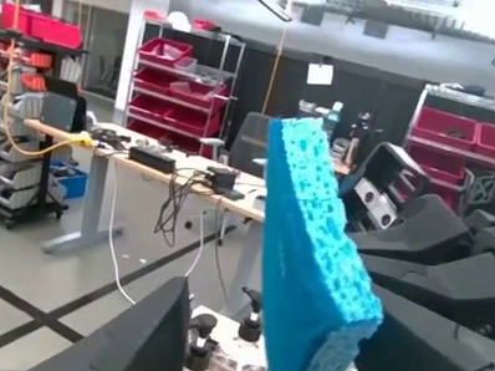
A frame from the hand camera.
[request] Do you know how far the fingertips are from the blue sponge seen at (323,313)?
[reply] 3.5 cm
